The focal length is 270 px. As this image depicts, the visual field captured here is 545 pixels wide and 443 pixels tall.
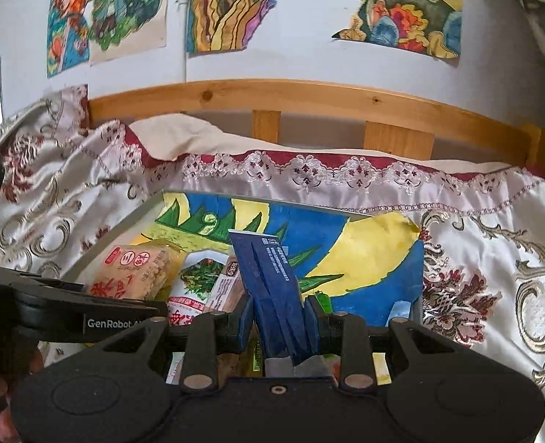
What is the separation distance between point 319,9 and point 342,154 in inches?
11.66

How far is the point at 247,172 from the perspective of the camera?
0.382 m

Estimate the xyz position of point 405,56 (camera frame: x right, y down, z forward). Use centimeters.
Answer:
(23.1, -29.7, 38.1)

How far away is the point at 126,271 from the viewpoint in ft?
0.676

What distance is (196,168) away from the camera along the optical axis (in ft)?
1.394

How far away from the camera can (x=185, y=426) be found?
40mm

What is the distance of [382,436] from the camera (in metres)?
0.036

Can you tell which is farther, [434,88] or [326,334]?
[434,88]

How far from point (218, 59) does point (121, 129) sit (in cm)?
23.0

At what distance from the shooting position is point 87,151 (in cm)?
37.5

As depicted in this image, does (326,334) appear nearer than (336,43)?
Yes

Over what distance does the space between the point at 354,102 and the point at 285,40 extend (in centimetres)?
18.1

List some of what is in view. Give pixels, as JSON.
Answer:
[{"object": "blue box", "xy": [271, 284]}]

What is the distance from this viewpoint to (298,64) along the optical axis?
441 millimetres

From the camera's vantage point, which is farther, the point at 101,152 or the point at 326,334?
the point at 101,152

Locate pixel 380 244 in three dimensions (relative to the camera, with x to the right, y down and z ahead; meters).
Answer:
(0.117, 0.024, 0.282)

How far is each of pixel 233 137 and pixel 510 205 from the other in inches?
16.90

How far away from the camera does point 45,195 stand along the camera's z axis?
1.124ft
